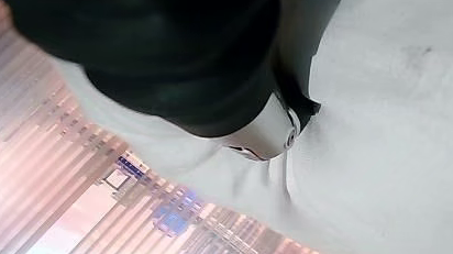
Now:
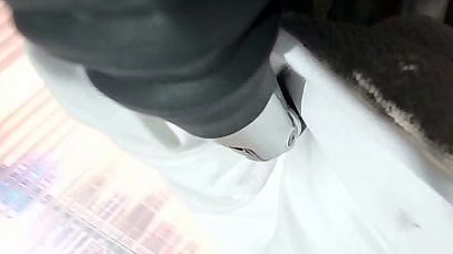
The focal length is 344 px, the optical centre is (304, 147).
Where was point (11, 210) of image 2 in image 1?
[171, 230]
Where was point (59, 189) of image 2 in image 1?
[207, 212]
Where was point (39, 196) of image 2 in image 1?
[191, 218]
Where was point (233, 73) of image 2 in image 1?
on the gripper
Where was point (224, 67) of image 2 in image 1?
on the gripper
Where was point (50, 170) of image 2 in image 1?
[199, 195]
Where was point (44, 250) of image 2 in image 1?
out of view
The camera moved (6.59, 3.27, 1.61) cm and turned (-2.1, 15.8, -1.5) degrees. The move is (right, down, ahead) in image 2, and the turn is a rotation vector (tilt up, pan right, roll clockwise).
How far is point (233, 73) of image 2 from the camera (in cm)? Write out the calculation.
In image 1: it moves with the camera, so can't triangulate
Estimated depth ≈ 7.0 cm
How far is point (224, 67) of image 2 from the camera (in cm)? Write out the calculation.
In image 1: it moves with the camera, so can't triangulate
Estimated depth ≈ 6.8 cm
